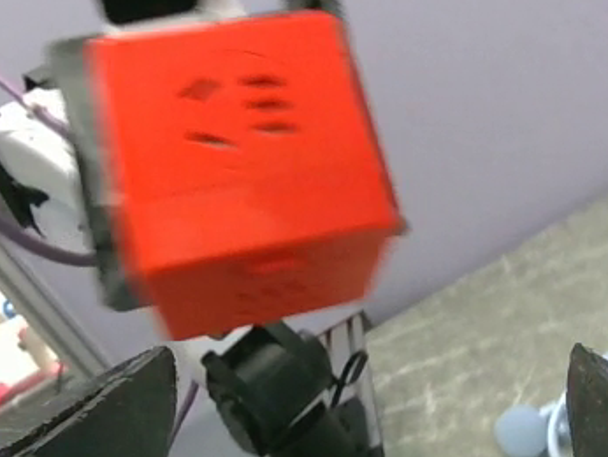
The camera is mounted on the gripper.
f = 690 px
From where the picture was taken, the point at (155,192) is about 15 centimetres away.
The point at (146,192) lies at a distance from the point at (187,210) of about 1 centimetre.
From the lens, the point at (350,417) is about 62 centimetres away.
Relative to the camera, the point at (146,192) sits at a depth of 15 centimetres.
The camera's distance to the point at (445,450) comes out to 52 centimetres.
Comparing the point at (187,210) with the point at (464,224), the object at greater depth is the point at (464,224).
